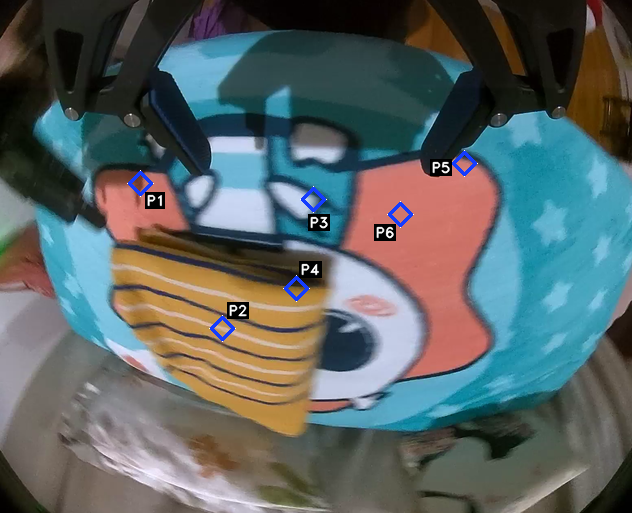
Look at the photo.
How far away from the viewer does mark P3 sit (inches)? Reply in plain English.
The distance between the lens and mark P3 is 8 inches.
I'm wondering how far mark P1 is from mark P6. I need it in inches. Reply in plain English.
Measured point to point, mark P6 and mark P1 are 10 inches apart.
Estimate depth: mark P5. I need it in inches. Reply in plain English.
From the viewpoint of this photo, mark P5 is 6 inches away.
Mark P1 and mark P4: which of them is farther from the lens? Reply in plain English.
Comparing mark P4 and mark P1, the more distant object is mark P1.
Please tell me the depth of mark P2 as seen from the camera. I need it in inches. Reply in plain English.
Mark P2 lies at roughly 8 inches from the camera.
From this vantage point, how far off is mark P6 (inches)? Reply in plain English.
Mark P6 is at a depth of 8 inches.
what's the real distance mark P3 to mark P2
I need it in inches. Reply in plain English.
The estimated distance from mark P2 to mark P3 is 5 inches.
